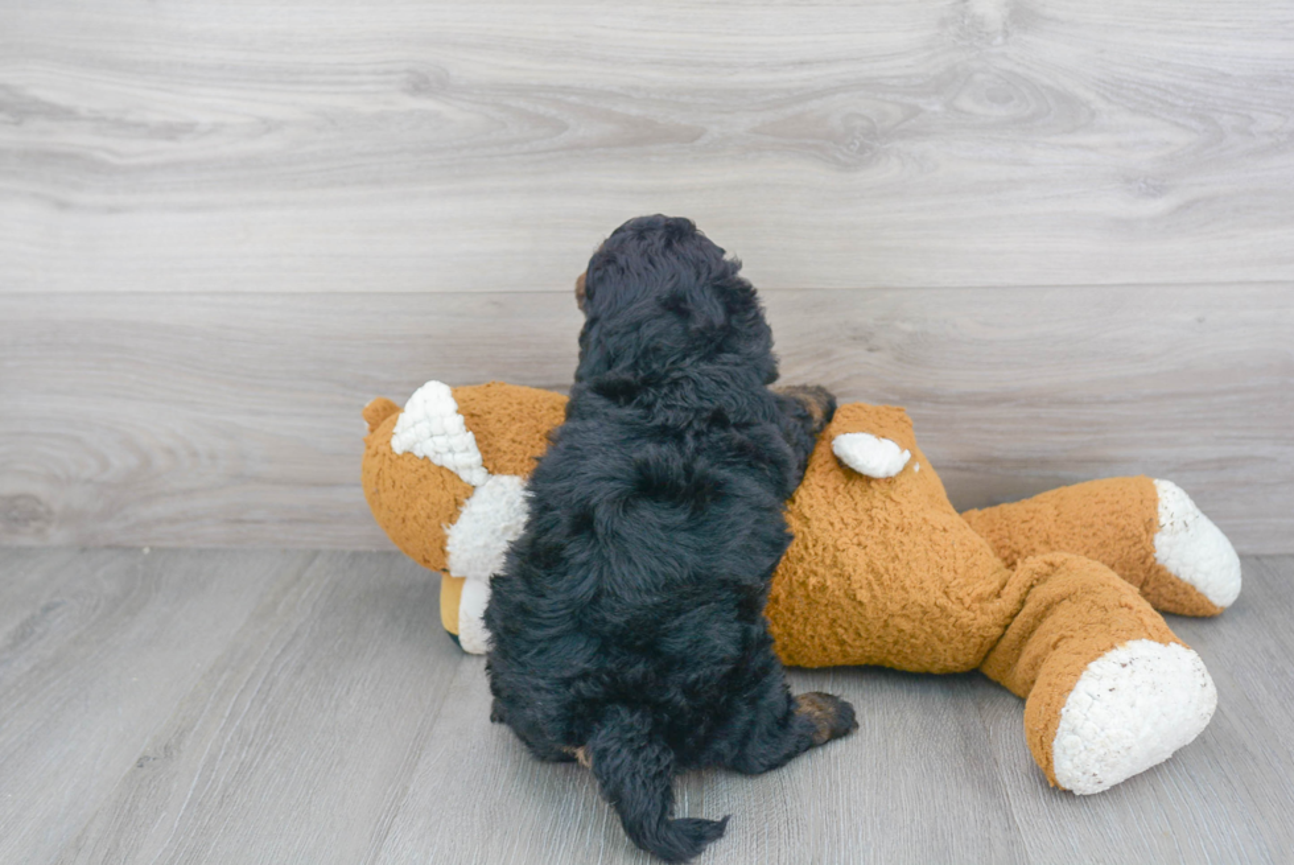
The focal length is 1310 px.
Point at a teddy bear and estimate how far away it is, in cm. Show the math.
Position in the image: (877, 567)
Edges: (369, 454), (1200, 659)
Span in the image = √((1200 − 369)² + (659 − 454)²) = 856 px
Real span ≈ 43.0 cm
Distance = focal length × real span / span in the image = 1310 × 43.0 / 856 = 65.8 cm
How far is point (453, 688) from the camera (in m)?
0.70
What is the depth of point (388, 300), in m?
0.78
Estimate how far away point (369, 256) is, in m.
0.77
